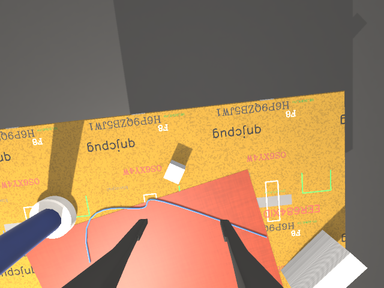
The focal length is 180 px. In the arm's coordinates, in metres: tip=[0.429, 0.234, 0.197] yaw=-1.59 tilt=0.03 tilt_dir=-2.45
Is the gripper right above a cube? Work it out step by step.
Cube: pixel (174, 171)
Spot straight below the gripper: (188, 160)
Gap right in the image ≈ -0.027 m
Gap up in the image ≈ -0.015 m
Image right, in the arm's axes = (cos(yaw), sin(yaw)) = (cos(-1.59), sin(-1.59)) = (-0.019, -1.000)
Image up, in the arm's axes = (-sin(yaw), cos(yaw)) = (1.000, -0.019)
Move = gap right × image right + gap up × image up = -0.027 × (-0.019, -1.000) + (-0.015) × (1.000, -0.019) = (-0.014, 0.027) m
Goal = tip + move = (0.429, 0.234) + (-0.014, 0.027) = (0.415, 0.261) m
Distance to move = √((-0.014)² + 0.027²) = 0.030 m
Lined up (within 0.02 m)? 0.030 ≥ 0.02, so no
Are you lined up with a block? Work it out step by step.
Block: pixel (323, 265)
Spot straight below the gripper: (188, 160)
Gap right in the image ≈ 0.269 m
Gap up in the image ≈ -0.202 m
Image right, in the arm's axes = (cos(yaw), sin(yaw)) = (cos(-1.59), sin(-1.59)) = (-0.019, -1.000)
Image up, in the arm's axes = (-sin(yaw), cos(yaw)) = (1.000, -0.019)
Move = gap right × image right + gap up × image up = 0.269 × (-0.019, -1.000) + (-0.202) × (1.000, -0.019) = (-0.207, -0.265) m
Goal = tip + move = (0.429, 0.234) + (-0.207, -0.265) = (0.222, -0.031) m
Distance to move = √((-0.207)² + (-0.265)²) = 0.336 m
Lined up (within 0.02 m)? 0.336 ≥ 0.02, so no
